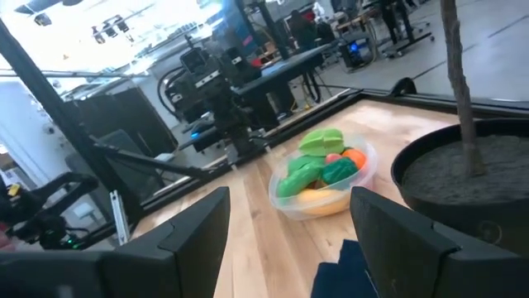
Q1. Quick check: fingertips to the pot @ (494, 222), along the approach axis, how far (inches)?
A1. approximately 2 in

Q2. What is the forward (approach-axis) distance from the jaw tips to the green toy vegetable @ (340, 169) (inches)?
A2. approximately 10 in

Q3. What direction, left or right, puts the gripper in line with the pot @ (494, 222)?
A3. right

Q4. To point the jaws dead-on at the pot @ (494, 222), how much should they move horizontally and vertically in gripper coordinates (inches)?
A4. 5 in to the right, 2 in down

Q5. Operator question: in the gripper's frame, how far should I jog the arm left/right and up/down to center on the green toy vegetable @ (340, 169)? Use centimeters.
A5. 10 cm to the right, 10 cm down

